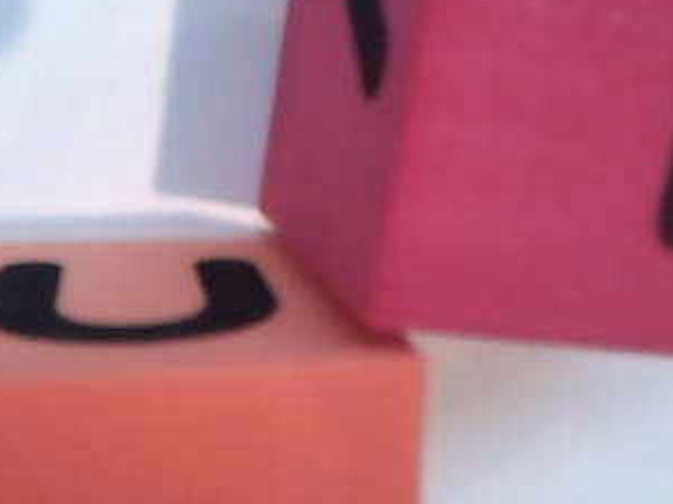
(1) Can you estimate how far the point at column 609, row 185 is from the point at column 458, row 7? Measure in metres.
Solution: 0.019 m
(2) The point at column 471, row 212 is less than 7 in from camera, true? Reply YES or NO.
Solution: YES
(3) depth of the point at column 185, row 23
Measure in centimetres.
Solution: 12.0 cm
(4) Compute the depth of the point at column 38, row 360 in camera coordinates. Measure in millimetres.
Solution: 78 mm
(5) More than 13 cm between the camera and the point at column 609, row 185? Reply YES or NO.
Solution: NO
